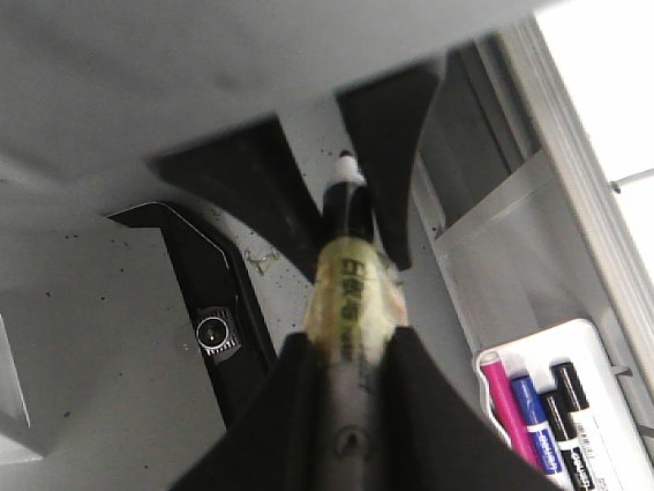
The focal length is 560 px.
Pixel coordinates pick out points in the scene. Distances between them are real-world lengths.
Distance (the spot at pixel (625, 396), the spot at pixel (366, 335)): 33.6 cm
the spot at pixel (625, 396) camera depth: 37.6 cm
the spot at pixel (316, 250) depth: 14.4 cm
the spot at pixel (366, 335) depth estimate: 11.2 cm
